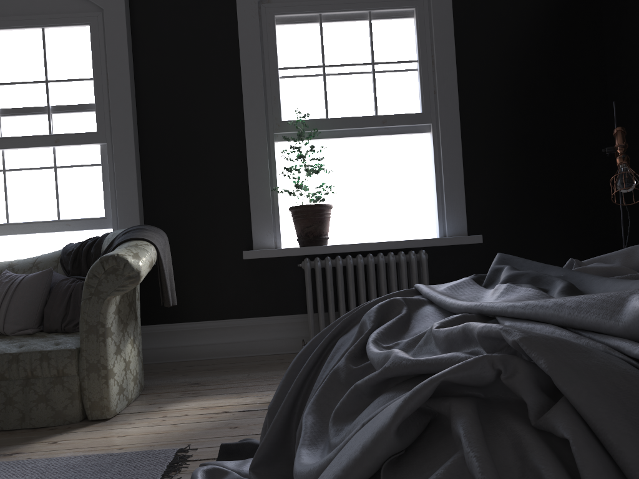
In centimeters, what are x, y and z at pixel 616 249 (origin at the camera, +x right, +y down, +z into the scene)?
(266, -1, 495)

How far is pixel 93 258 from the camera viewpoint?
393 centimetres

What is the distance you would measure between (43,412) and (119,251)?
0.98 meters

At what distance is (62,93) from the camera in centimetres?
468

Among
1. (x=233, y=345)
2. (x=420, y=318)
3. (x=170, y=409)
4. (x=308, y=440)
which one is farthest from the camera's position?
(x=233, y=345)

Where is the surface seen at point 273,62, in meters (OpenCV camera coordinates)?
(-0.39, -1.60, 4.72)

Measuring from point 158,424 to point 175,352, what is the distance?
1.81 meters

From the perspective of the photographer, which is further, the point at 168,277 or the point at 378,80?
the point at 378,80

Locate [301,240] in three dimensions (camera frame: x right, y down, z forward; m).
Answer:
(-0.15, -0.08, 4.58)

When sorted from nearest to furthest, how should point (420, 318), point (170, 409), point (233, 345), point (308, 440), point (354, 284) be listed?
point (308, 440), point (420, 318), point (170, 409), point (354, 284), point (233, 345)

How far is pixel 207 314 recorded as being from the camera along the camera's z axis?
189 inches

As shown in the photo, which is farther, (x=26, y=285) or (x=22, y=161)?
(x=22, y=161)

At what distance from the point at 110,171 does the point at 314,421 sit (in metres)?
3.87

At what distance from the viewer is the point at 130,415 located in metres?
3.20

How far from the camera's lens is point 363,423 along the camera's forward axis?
1.02m

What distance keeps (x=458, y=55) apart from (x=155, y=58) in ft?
8.69

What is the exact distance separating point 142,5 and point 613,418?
5.06 m

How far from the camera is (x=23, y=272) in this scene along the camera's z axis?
4096mm

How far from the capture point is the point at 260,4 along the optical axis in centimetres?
473

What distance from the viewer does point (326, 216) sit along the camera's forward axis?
180 inches

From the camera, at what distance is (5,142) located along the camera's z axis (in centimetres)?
463

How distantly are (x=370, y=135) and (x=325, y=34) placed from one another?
0.94 m

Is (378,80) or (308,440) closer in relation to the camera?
(308,440)
